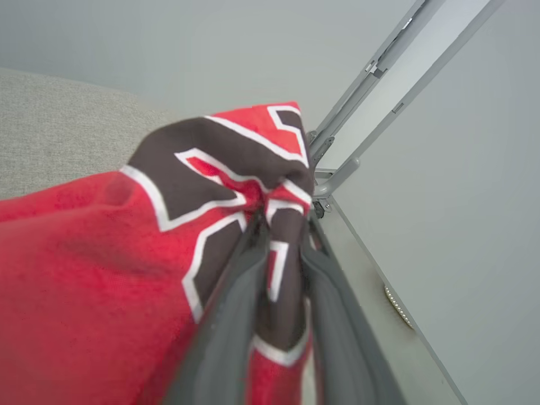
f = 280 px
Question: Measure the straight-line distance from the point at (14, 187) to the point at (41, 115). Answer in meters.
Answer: Best guess: 0.093 meters.

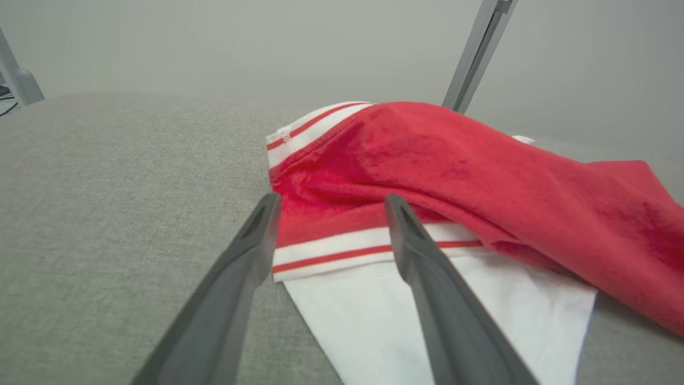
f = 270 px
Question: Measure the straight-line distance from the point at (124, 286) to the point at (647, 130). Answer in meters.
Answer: Best guess: 1.034 meters.

